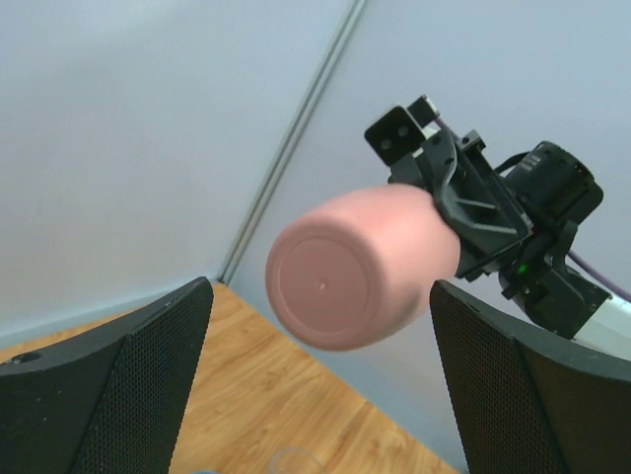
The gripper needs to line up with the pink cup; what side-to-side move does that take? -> right: 0.013 m
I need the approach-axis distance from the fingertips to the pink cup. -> 0.006 m
